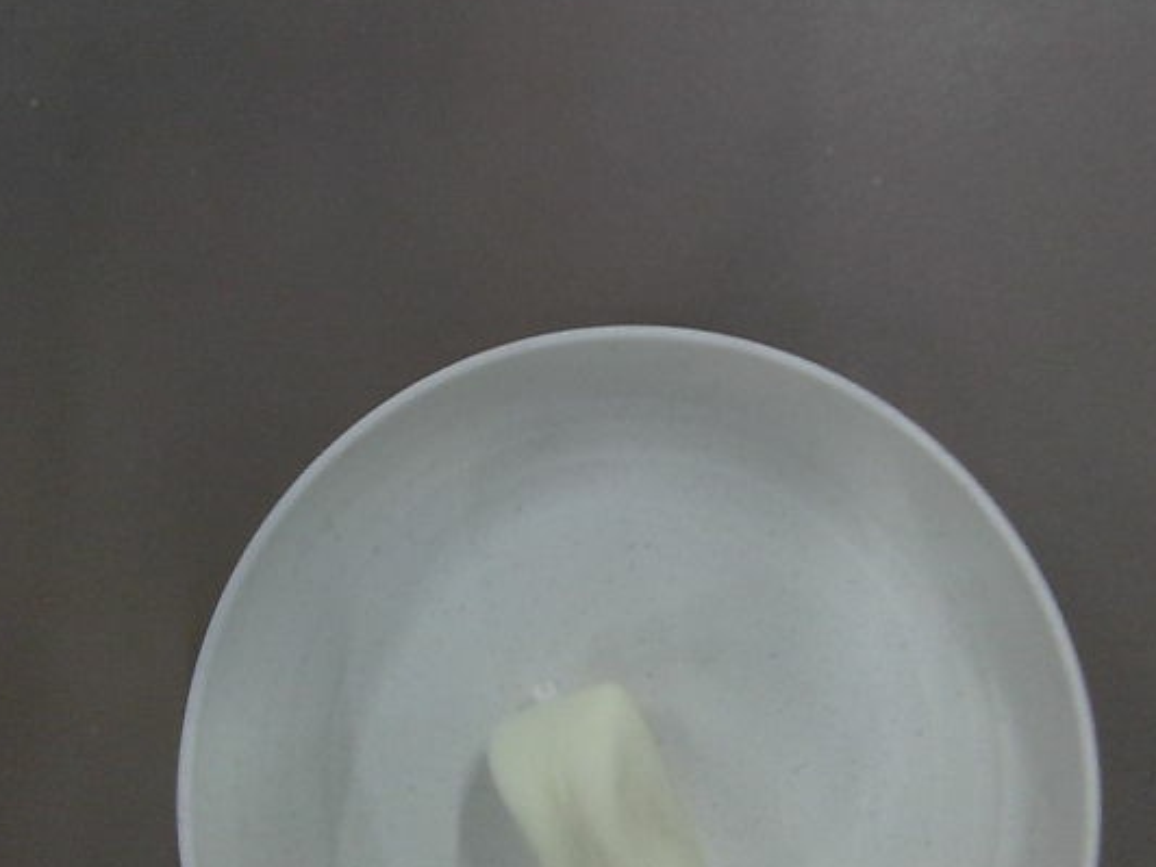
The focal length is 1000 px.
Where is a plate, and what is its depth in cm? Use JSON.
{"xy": [681, 516], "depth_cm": 24.1}
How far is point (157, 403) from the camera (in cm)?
25.5
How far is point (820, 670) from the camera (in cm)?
23.5
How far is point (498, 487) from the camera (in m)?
0.24
